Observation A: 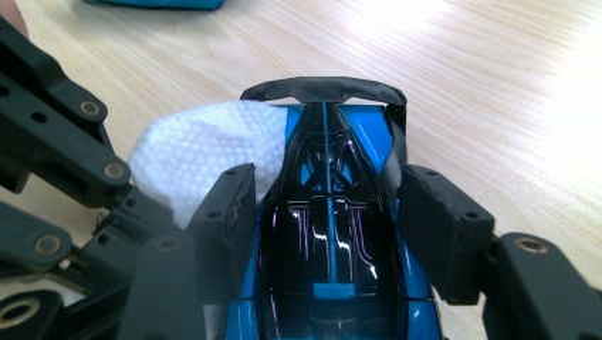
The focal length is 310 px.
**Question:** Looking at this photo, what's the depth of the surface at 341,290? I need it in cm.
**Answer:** 8

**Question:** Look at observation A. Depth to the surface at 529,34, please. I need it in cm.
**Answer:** 21

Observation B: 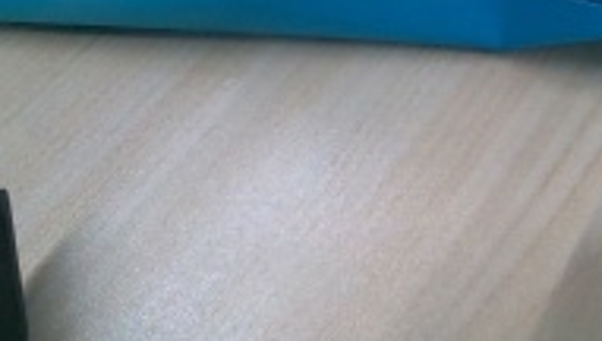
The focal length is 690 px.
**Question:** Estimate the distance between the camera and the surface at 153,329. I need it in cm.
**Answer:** 10

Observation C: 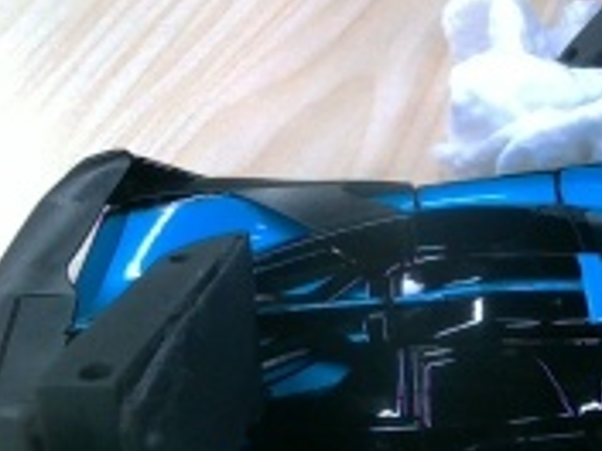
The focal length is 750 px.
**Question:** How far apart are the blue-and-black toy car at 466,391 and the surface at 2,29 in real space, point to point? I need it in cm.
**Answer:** 18

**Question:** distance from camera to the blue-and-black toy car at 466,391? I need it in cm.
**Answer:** 9

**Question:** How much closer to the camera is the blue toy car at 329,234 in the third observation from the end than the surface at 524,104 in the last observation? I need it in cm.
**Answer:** 4

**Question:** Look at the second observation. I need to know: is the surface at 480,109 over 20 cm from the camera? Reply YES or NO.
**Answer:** NO

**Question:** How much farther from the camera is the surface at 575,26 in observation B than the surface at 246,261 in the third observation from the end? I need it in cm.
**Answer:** 3

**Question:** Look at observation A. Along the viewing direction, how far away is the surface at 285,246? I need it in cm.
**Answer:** 9

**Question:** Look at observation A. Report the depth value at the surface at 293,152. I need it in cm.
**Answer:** 11

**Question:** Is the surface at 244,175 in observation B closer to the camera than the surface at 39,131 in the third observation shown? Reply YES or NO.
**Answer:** YES

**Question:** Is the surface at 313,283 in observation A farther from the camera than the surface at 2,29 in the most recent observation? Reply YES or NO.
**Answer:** NO

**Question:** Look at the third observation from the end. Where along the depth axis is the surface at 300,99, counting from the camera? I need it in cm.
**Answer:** 13

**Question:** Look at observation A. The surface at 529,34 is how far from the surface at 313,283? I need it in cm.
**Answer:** 23

